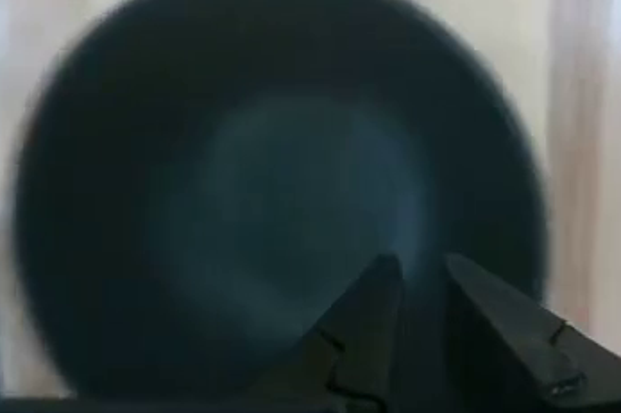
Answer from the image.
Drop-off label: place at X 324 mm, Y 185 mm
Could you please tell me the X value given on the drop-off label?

324 mm

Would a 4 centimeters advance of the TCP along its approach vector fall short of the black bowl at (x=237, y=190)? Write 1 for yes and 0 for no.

1

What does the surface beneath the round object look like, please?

Light, wood-like surface

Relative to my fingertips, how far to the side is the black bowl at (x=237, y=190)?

5.2 centimeters left

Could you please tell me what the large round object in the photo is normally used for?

It looks like a bowl, which is normally used for holding food or other items.

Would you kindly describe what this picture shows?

A blurry close-up view looks down at a dark, round bowl on a light wood-like surface, with two dark gripper fingers at the lower right.

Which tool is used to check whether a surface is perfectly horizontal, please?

A spirit level

